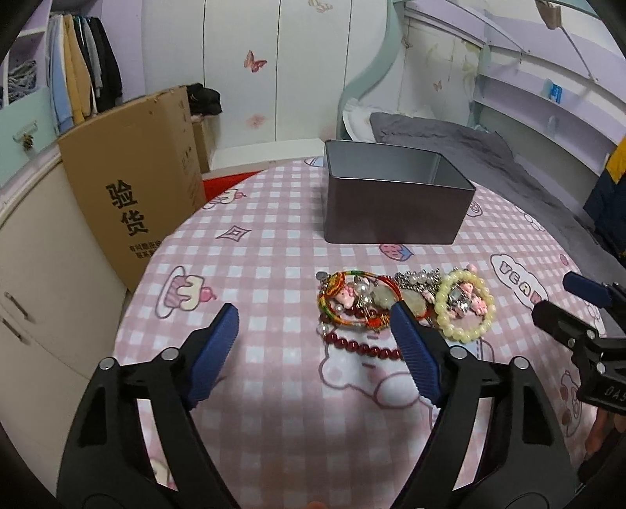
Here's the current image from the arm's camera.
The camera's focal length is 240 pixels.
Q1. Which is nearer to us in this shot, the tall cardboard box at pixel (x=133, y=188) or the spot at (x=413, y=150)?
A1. the spot at (x=413, y=150)

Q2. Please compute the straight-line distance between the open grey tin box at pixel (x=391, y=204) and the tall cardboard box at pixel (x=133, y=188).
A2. around 76.6cm

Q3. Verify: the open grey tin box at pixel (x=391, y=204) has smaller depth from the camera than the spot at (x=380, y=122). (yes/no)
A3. yes

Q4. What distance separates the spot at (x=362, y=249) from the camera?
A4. around 21.8cm

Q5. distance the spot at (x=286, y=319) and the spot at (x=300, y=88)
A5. around 135.0cm

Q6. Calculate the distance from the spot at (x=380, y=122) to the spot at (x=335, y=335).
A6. around 123.8cm

